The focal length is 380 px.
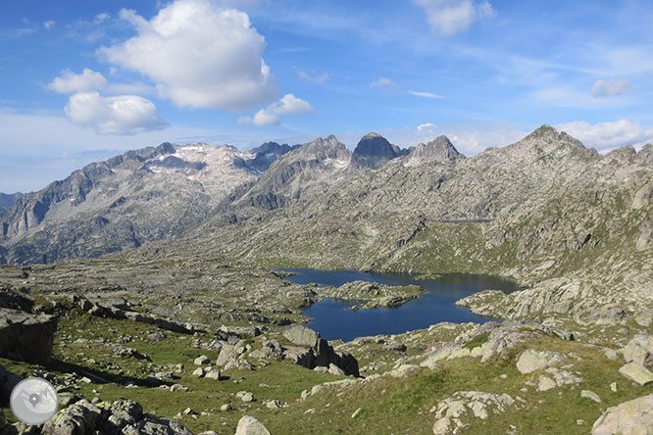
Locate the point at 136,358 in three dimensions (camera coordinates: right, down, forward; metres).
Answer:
(-31.13, 23.09, 61.94)

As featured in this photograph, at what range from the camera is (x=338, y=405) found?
38438 millimetres

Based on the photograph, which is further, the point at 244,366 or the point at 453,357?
the point at 244,366

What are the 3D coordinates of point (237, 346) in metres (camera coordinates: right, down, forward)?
(-17.13, 24.89, 72.88)

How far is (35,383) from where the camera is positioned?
13.3 metres

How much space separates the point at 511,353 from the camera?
41656 millimetres

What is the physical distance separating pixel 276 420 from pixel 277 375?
2274 cm

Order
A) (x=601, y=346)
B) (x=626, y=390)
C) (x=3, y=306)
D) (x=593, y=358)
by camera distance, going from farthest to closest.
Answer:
(x=3, y=306), (x=601, y=346), (x=593, y=358), (x=626, y=390)

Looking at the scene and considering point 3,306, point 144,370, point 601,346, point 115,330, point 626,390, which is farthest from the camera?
point 115,330

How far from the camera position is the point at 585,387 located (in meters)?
32.8

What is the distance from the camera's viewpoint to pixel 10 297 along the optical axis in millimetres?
70812

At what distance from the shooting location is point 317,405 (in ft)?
130

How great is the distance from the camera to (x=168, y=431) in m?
22.7

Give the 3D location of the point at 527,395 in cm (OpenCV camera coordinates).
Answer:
(1777, 1569, 3328)

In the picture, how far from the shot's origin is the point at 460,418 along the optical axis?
30797mm

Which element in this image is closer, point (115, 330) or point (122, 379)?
point (122, 379)

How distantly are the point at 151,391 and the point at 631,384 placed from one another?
48617 mm

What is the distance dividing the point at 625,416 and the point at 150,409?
39833 mm

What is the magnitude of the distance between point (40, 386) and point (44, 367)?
36.5 m

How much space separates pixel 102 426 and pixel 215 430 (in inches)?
518

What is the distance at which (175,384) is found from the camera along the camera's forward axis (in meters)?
48.7

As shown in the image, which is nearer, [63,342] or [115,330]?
[63,342]

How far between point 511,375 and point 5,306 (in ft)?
265
